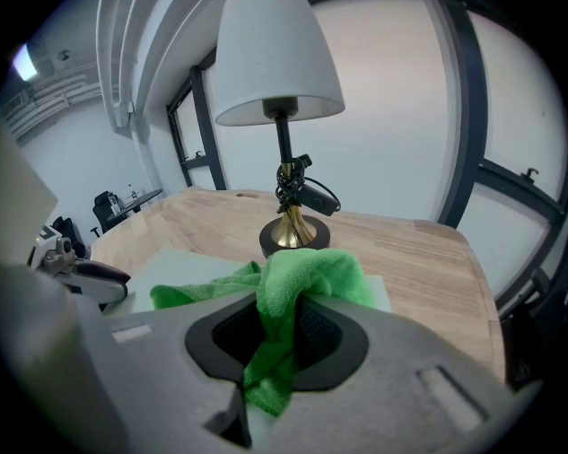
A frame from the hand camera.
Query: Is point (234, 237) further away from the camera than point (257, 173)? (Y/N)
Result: N
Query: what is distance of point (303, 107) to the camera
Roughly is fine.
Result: approximately 12 centimeters
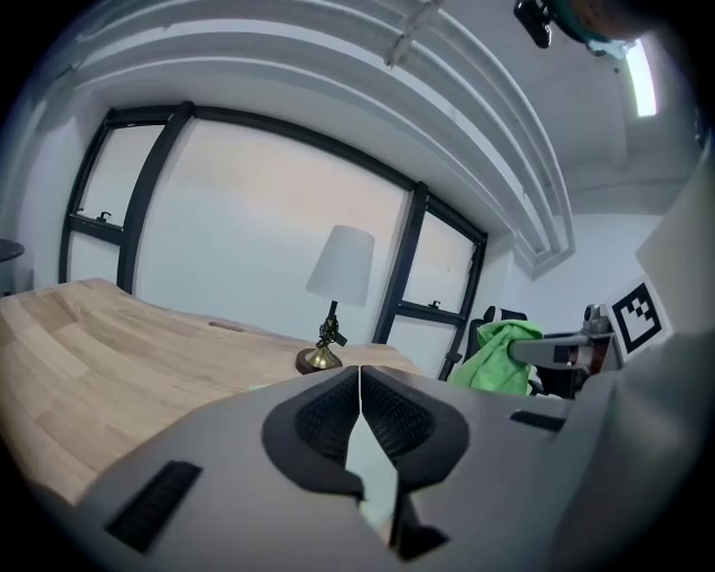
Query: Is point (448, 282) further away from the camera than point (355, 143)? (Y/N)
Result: Y
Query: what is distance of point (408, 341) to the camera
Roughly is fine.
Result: approximately 120 centimeters
